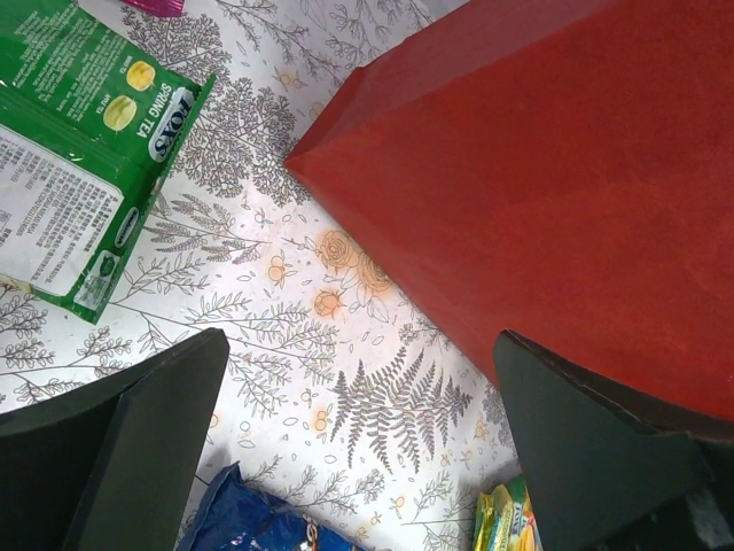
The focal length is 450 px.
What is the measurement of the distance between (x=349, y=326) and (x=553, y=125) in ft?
0.66

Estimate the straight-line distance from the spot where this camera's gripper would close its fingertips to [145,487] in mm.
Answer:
75

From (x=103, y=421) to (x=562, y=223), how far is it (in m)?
0.20

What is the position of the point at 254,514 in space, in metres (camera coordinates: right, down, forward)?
(-0.065, 0.130, 0.246)

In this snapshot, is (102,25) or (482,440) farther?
(482,440)

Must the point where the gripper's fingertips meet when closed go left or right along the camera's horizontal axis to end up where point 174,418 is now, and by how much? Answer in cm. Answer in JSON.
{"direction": "left", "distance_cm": 4.5}

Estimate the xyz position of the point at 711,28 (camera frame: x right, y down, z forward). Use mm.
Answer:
(95, -71, 123)

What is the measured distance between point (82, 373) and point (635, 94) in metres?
0.27

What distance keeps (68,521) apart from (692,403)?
0.32m

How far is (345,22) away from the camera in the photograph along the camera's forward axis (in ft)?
1.09

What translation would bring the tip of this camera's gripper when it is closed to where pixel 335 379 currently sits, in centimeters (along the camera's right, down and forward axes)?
(-2.1, 5.1, 16.8)

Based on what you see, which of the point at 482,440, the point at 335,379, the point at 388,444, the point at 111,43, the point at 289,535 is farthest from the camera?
the point at 482,440

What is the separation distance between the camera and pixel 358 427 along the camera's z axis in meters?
0.33

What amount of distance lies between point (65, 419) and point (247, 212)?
0.706 feet

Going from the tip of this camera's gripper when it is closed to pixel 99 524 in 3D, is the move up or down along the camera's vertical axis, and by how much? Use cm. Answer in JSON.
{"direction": "down", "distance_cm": 2.5}

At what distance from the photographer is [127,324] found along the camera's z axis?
23.4 centimetres

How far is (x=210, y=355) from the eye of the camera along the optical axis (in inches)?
5.28

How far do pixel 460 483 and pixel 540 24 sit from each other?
366 mm

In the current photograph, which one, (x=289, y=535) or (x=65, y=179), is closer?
(x=65, y=179)

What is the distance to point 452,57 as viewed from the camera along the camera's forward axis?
7.95 inches

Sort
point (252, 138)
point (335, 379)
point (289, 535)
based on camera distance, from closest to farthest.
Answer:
point (289, 535) → point (252, 138) → point (335, 379)

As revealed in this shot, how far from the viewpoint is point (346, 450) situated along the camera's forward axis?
12.65 inches

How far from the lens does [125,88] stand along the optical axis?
0.21m

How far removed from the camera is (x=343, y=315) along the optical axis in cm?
32.3

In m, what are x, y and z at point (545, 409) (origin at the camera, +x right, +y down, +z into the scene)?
(0.043, 0.031, 0.109)

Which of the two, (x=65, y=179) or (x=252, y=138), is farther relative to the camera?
(x=252, y=138)

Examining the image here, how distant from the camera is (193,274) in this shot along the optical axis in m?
0.26
